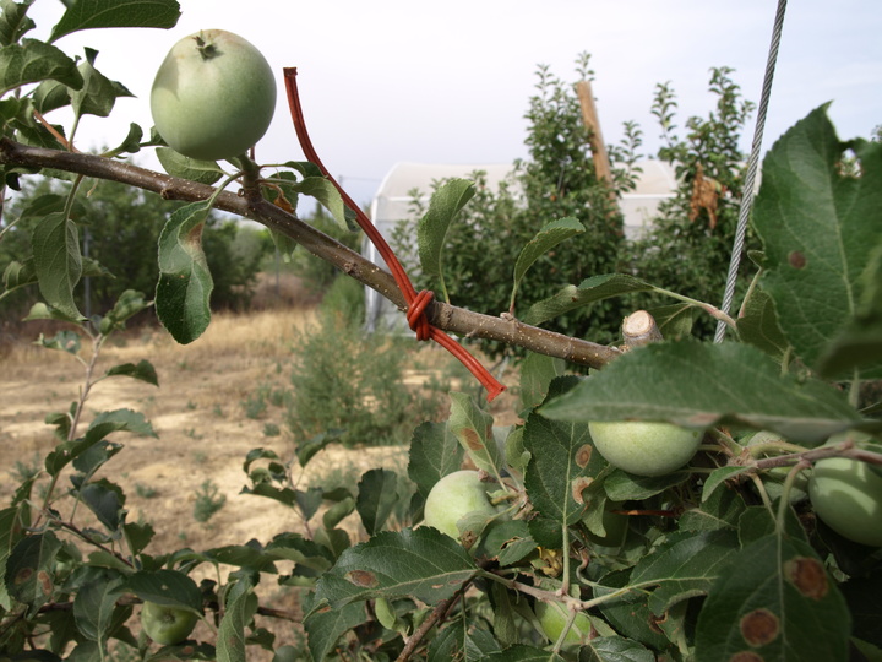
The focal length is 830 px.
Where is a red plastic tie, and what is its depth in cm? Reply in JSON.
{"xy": [390, 256], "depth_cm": 37.0}
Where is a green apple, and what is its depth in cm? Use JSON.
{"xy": [213, 96], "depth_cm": 33.5}
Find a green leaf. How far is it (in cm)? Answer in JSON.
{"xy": [706, 392], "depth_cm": 23.0}
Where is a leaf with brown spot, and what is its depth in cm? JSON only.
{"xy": [766, 606], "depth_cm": 27.3}
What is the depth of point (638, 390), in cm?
23.2
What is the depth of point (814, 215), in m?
0.27
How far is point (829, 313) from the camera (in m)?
0.26
